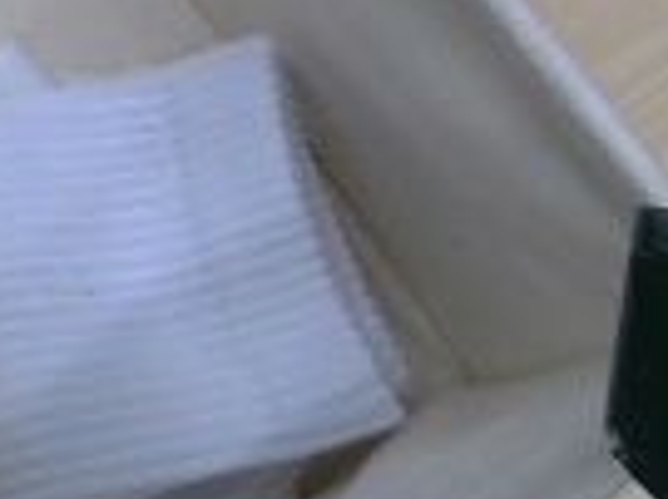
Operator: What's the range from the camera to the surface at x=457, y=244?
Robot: 0.179m
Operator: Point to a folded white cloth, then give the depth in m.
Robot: x=136, y=303, 0.175m
